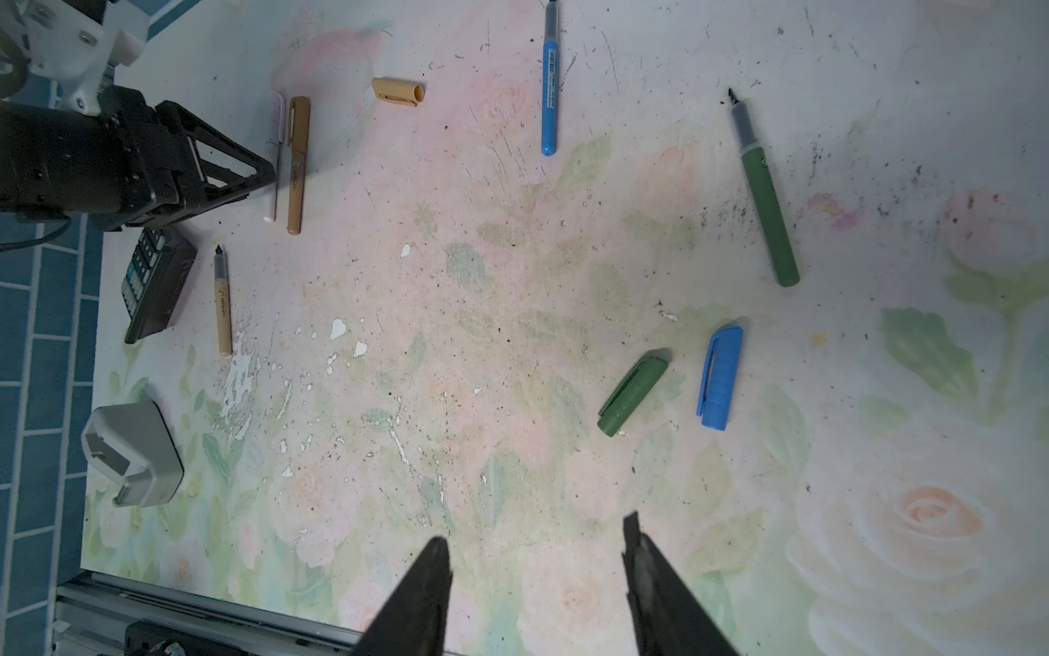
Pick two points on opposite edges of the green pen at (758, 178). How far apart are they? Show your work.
Real span ≈ 12.2 cm
Edges: (734, 93), (789, 286)
Apparent span = √((789 − 734)² + (286 − 93)²) = 201 px
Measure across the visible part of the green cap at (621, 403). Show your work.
Real span ≈ 5.6 cm
Edges: (601, 429), (658, 357)
Apparent span = √((658 − 601)² + (429 − 357)²) = 92 px
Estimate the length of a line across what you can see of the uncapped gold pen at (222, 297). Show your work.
Real span ≈ 12.3 cm
Edges: (219, 245), (226, 356)
Apparent span = √((226 − 219)² + (356 − 245)²) = 111 px
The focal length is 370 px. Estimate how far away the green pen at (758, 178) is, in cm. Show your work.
Depth = focal length × real span / apparent span = 370 × 12.2 / 201 = 22.5 cm
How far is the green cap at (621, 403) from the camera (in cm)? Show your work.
Depth = focal length × real span / apparent span = 370 × 5.6 / 92 = 22.5 cm
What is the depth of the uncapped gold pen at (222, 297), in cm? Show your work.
Depth = focal length × real span / apparent span = 370 × 12.3 / 111 = 41.0 cm
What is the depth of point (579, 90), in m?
0.279
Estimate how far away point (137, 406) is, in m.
0.447
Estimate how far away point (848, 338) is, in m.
0.206
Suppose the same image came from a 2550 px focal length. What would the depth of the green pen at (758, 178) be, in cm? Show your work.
Depth = focal length × real span / apparent span = 2550 × 12.2 / 201 = 154.8 cm
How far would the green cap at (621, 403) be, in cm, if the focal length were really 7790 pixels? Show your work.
Depth = focal length × real span / apparent span = 7790 × 5.6 / 92 = 474.2 cm
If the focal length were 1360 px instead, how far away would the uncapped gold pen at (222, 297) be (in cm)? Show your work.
Depth = focal length × real span / apparent span = 1360 × 12.3 / 111 = 150.7 cm
